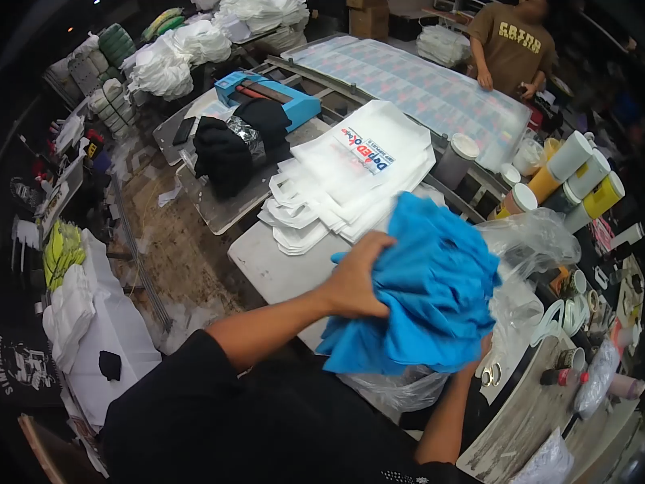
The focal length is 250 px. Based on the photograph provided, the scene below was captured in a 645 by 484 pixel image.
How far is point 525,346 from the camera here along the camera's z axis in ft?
1.671

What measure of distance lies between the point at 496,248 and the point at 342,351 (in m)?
0.521

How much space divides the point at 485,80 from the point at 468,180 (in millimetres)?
692

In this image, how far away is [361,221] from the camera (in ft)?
2.161

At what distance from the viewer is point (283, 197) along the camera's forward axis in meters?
0.706

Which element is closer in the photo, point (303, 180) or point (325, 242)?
point (325, 242)

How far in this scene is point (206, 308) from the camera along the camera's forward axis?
1.467 m

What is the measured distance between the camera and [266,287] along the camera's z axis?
0.641 meters

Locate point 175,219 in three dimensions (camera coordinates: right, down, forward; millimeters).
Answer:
(-1212, -179, 1784)

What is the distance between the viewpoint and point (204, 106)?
0.997 metres

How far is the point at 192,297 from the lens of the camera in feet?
4.906

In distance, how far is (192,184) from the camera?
80.3 cm

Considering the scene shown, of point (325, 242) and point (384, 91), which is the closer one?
point (325, 242)

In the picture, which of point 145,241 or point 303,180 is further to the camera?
point 145,241

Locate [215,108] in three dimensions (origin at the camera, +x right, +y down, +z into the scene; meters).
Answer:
(-0.514, -0.626, 0.966)

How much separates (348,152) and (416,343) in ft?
2.177

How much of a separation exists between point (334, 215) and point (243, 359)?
460 millimetres

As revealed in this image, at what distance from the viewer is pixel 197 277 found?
61.25 inches

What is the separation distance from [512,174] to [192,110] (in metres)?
1.485

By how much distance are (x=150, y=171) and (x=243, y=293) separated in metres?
1.829

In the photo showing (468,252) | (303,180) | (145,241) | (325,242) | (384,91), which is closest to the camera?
(468,252)

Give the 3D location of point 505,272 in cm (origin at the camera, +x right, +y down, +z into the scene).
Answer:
(50.5, 8.8, 54.6)

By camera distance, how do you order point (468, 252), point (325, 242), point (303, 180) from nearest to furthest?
point (468, 252) < point (325, 242) < point (303, 180)
